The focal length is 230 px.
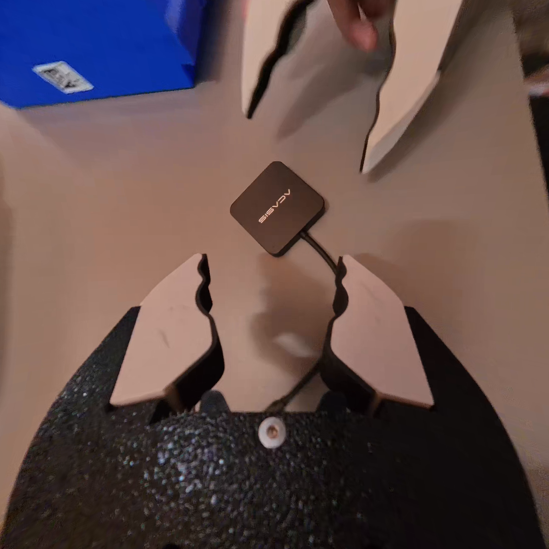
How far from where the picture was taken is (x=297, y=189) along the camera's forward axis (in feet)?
0.606

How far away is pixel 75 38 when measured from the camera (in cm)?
19.1

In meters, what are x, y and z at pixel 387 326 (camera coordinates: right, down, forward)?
(0.039, 0.018, 0.079)

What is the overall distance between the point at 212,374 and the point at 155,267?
182mm

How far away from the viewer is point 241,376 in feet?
0.629

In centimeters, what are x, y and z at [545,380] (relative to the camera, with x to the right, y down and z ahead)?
(17.1, 6.7, 14.5)

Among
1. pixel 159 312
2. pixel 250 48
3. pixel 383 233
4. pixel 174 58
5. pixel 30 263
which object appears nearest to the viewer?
pixel 159 312

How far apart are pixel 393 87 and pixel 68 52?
0.910 feet

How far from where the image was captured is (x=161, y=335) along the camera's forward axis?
0.076 m

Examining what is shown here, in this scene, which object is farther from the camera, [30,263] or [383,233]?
[30,263]

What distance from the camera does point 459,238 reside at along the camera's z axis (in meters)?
0.166

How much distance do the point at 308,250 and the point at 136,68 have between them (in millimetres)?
235

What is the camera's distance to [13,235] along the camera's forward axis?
0.272 metres

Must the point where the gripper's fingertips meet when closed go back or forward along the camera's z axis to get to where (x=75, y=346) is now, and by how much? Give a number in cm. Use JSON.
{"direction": "forward", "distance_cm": 9.1}

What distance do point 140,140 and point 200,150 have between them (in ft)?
0.245

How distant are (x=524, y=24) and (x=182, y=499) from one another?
0.338 meters

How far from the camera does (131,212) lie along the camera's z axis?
236 millimetres

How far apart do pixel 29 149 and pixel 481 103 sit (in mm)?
467

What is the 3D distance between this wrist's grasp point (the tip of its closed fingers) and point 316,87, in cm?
17.1

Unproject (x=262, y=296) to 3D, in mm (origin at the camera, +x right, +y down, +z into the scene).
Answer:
(-10, 19, 195)

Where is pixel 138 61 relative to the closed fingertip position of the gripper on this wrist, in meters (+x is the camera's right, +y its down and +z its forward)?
(-0.122, -0.181, 0.064)

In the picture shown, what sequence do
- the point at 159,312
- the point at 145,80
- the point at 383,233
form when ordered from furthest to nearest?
1. the point at 145,80
2. the point at 383,233
3. the point at 159,312

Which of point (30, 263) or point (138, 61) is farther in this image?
point (30, 263)

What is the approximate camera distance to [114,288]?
231 mm

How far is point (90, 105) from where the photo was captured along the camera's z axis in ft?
0.872

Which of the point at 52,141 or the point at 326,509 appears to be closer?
the point at 326,509

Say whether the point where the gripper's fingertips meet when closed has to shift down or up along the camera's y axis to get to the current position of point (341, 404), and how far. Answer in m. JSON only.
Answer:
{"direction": "down", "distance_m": 0.043}
